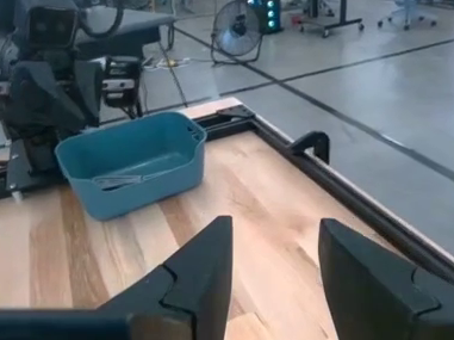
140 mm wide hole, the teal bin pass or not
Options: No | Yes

No

